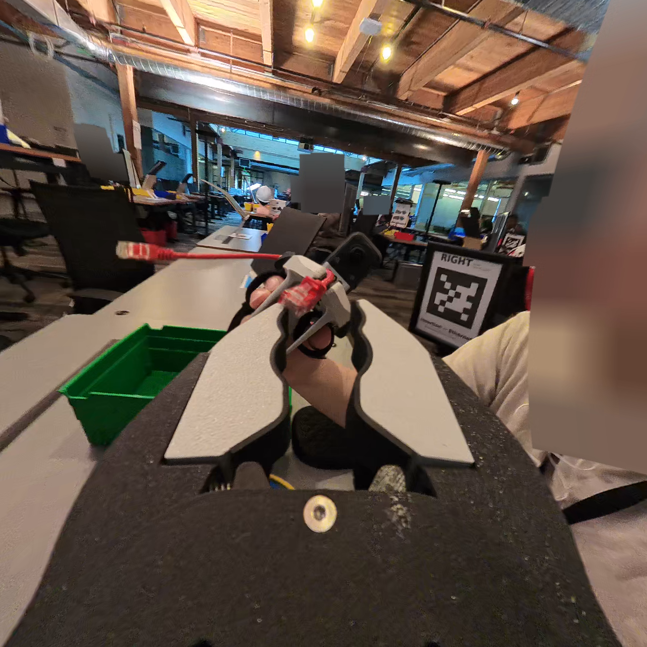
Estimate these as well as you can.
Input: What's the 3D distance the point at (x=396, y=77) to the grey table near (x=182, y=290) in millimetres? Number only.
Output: 6174
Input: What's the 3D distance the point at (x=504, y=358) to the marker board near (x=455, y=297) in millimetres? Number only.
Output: 474
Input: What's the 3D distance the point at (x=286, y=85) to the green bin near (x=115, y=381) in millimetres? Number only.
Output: 5983
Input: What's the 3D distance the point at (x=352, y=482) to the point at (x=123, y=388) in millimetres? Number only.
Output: 407
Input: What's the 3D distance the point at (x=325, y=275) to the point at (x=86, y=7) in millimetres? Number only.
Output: 6525
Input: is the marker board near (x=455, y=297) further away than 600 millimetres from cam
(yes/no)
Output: Yes
